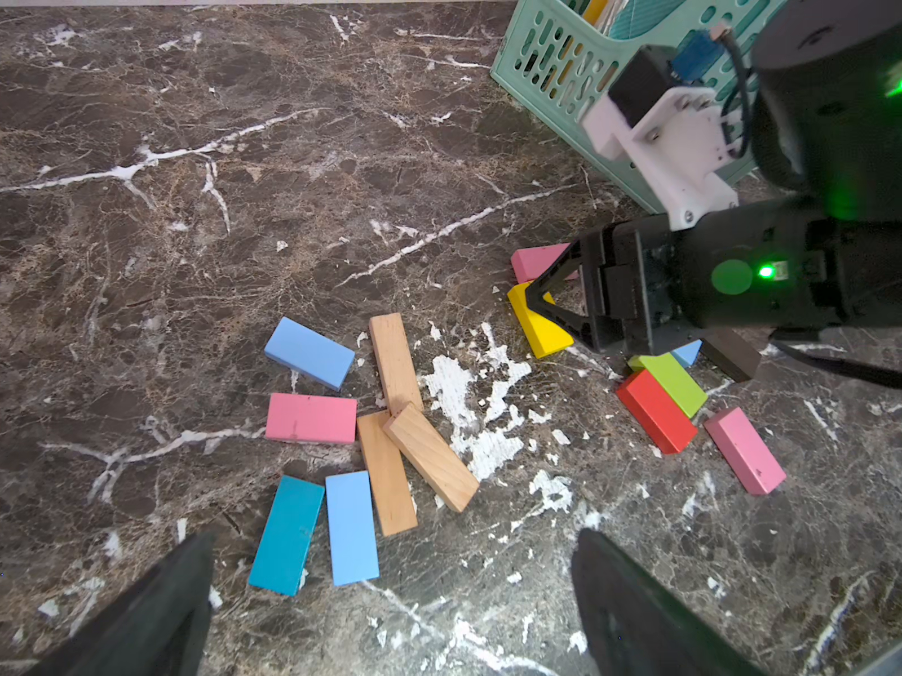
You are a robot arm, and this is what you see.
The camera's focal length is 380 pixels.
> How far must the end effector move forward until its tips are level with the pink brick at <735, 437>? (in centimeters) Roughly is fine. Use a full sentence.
Projected onto the approach axis, the distance from the fingertips to the pink brick at <735, 437> comes to 18 cm.
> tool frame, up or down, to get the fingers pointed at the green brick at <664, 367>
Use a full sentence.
In gripper coordinates, pointing straight at the green brick at <664, 367> requires the gripper to move down.
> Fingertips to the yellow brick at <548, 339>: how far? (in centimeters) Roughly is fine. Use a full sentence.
The yellow brick at <548, 339> sits 25 cm from the gripper's fingertips.
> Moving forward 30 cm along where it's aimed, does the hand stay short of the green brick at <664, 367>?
no
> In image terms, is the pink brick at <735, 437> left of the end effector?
no
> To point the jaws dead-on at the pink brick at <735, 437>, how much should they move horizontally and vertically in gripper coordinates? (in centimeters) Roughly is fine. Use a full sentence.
The in-plane displacement from the gripper axis to the pink brick at <735, 437> amounts to 28 cm right and 12 cm down.
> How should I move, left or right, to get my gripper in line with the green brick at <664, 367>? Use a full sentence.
To grasp the green brick at <664, 367>, the jaws have to slide right.
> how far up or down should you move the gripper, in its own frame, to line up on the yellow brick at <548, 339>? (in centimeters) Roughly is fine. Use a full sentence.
In the gripper's frame, the vertical correction needed to align with the yellow brick at <548, 339> is 5 cm down.
